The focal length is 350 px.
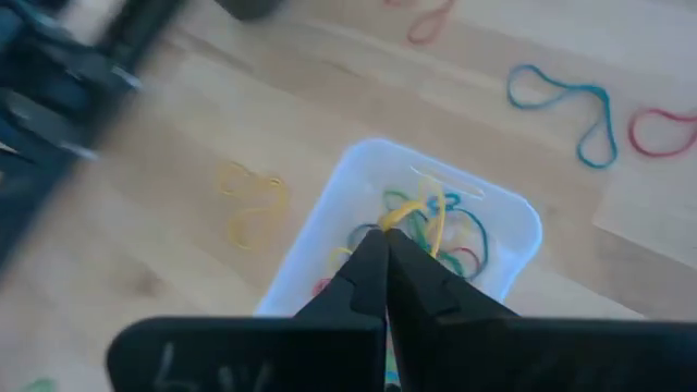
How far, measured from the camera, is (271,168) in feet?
1.194

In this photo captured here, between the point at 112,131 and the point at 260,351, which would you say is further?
the point at 112,131

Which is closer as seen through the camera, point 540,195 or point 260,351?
point 260,351

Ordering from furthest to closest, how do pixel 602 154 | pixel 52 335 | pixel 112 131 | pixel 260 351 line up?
pixel 112 131 > pixel 52 335 > pixel 602 154 > pixel 260 351

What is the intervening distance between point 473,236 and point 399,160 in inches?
3.60

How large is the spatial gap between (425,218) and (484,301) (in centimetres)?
24.9

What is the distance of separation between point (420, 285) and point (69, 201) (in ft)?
1.626

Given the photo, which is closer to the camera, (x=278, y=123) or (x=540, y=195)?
(x=540, y=195)

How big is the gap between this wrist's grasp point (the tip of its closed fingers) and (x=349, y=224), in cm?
21.7

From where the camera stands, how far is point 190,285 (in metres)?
0.351

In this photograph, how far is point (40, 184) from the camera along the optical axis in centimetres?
42.4

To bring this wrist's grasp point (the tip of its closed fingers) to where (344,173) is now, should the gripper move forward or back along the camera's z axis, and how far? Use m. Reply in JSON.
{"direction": "forward", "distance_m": 0.151}

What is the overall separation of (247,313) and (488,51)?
1.104ft

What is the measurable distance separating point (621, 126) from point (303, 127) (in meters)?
0.283

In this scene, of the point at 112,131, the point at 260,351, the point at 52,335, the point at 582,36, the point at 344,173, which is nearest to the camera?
the point at 260,351

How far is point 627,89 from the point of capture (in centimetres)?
29.6

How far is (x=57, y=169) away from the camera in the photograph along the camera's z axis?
42.9 centimetres

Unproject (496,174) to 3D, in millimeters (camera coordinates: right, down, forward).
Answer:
(128, -18, 305)

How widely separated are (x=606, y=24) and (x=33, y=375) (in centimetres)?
66.0

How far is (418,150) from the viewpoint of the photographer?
1.079 feet

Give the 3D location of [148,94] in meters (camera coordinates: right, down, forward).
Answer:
(-0.247, -0.126, 0.437)

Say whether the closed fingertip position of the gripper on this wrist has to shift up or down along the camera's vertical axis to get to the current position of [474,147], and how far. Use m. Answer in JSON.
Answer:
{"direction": "up", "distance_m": 0.062}

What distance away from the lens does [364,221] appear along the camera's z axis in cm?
32.3

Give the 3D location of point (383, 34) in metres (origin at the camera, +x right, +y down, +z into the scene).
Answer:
(0.039, -0.171, 0.373)

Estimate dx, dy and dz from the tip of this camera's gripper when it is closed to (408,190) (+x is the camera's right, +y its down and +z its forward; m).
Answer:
(0.045, -0.024, 0.212)

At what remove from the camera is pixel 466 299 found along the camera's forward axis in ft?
0.212

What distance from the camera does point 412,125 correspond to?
0.337 metres
